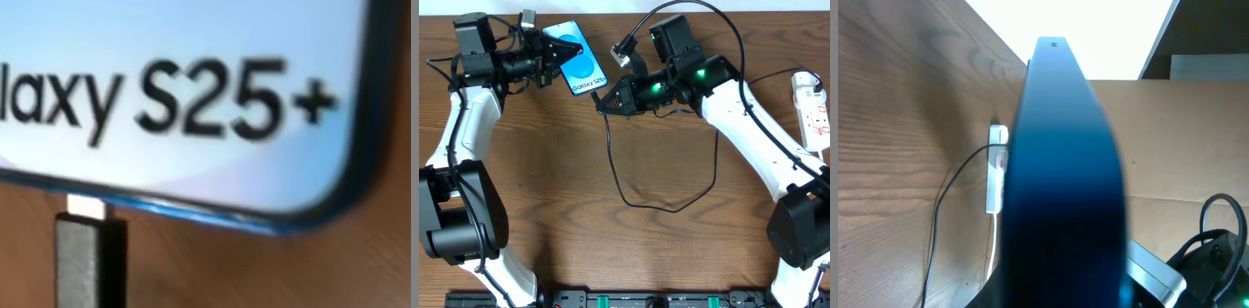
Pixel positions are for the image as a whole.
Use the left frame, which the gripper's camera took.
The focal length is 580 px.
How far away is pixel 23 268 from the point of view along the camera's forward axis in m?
0.526

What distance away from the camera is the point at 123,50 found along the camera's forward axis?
0.076m

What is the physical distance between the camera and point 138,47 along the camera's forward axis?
75mm

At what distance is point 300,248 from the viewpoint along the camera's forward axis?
33.5cm

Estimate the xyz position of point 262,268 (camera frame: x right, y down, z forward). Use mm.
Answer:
(32, 67, 350)

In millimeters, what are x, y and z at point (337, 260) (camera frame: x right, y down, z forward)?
(67, 56, 320)

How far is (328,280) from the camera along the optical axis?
0.321 m

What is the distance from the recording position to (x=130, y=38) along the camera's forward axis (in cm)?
7.6

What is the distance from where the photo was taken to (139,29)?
0.246 ft

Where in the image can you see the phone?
(169, 23)

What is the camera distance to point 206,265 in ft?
1.236
